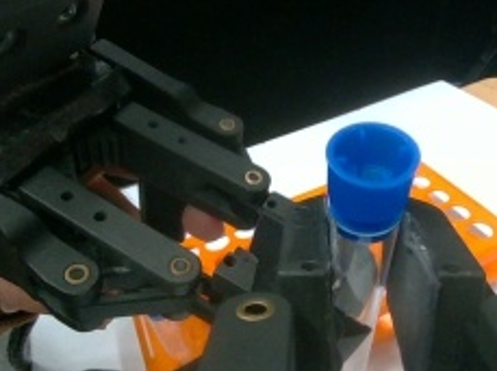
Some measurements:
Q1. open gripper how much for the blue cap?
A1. approx. 12 millimeters

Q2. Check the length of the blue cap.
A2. approx. 18 millimeters

